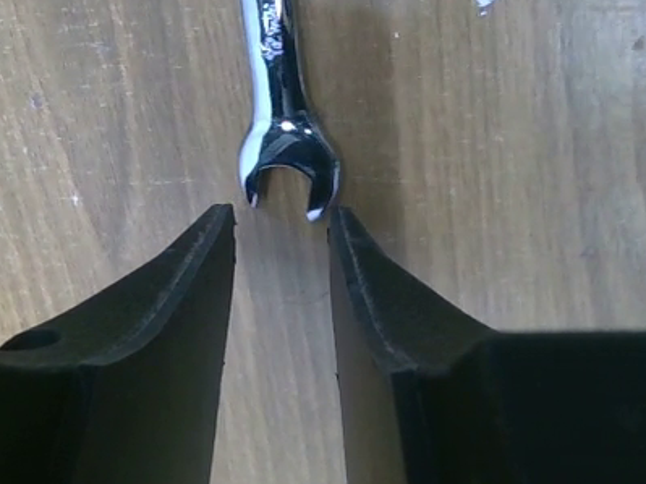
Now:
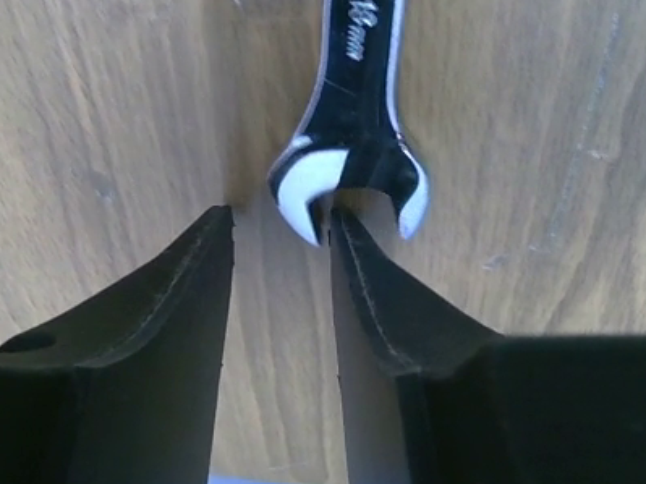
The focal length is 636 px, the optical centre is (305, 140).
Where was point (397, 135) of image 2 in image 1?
moved
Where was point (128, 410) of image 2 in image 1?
on the gripper
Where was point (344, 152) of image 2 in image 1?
moved
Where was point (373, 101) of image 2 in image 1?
moved
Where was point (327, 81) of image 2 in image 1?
moved
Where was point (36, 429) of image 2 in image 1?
on the gripper
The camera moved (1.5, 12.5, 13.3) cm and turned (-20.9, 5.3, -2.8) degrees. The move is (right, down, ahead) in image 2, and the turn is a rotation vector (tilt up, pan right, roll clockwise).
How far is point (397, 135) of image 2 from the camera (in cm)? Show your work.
Match in image 1: it moved, so can't triangulate
Depth ≈ 12.9 cm
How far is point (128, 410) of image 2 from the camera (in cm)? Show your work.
Match in image 1: it moves with the camera, so can't triangulate
Depth ≈ 6.2 cm
